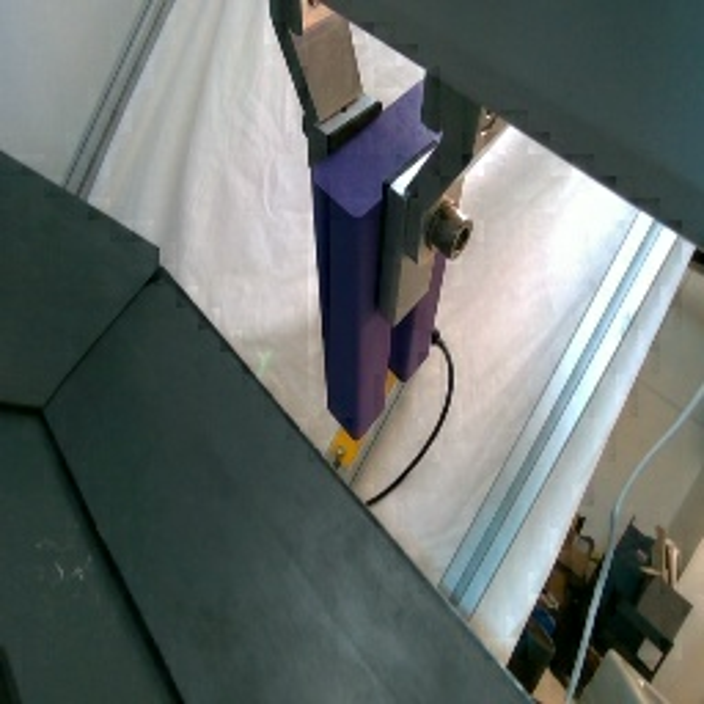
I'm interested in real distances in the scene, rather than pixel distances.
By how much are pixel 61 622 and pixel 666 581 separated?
415.1cm

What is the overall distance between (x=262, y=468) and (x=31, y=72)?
0.786m

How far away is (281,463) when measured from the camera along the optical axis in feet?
1.513

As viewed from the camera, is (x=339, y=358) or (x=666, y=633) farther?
(x=666, y=633)

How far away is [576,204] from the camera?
1.658 ft

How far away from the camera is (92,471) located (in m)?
0.435

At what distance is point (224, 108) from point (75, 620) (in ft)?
2.130

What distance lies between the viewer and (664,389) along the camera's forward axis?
12.051 ft

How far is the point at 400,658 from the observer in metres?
0.362

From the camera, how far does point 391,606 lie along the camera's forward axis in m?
0.386

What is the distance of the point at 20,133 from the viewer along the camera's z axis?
0.825 m

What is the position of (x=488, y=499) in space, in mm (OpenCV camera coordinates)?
(150, 113, 447)

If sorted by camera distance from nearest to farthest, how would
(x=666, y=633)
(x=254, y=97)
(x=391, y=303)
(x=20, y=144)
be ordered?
(x=391, y=303), (x=254, y=97), (x=20, y=144), (x=666, y=633)

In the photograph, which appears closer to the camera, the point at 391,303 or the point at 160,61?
the point at 391,303

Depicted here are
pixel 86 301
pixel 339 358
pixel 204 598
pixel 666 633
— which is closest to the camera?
pixel 339 358

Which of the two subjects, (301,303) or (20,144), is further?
(20,144)

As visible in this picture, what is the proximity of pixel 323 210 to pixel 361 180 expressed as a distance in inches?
0.46

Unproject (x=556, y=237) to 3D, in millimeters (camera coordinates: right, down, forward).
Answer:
(251, -104, 505)

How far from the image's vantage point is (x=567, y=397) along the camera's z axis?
43.8 cm

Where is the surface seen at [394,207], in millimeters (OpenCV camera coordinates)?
(12, -27, 105)

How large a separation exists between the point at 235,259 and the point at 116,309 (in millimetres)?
186

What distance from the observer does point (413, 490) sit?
1.689 ft

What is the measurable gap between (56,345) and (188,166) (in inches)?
14.44
